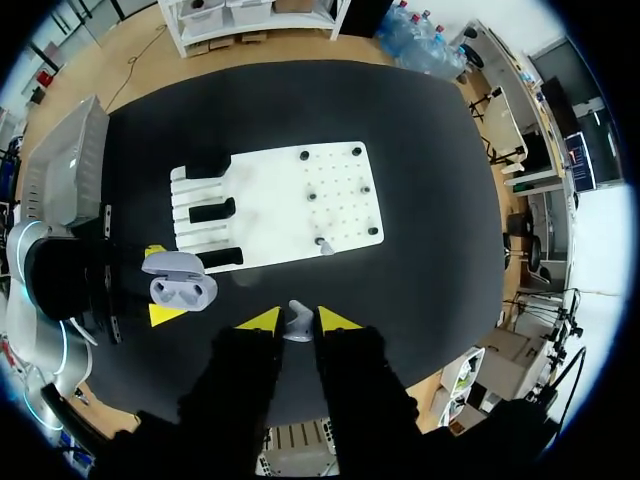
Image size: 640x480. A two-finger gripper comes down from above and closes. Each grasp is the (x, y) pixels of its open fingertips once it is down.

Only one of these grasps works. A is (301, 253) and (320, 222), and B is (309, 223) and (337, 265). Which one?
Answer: B

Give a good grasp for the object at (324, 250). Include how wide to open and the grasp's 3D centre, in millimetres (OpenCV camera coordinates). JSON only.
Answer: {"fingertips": [[309, 253], [332, 239]], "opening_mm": 36, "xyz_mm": [19, 17, 279]}

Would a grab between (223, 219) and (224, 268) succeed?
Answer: No

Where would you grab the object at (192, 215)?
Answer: [[213, 198], [218, 229]]

